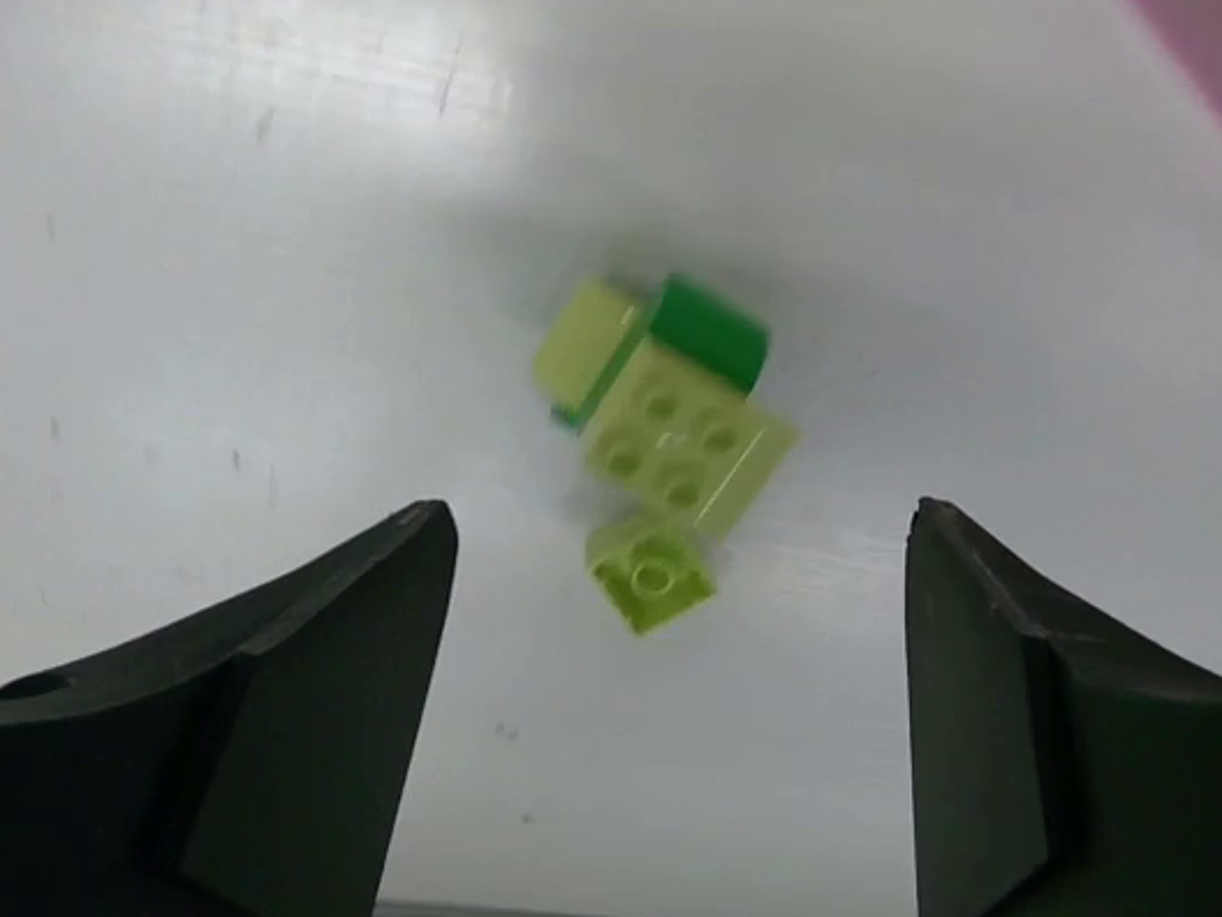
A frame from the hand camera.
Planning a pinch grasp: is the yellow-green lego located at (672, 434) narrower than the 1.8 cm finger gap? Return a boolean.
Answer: false
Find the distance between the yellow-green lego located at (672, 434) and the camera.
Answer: 210 mm
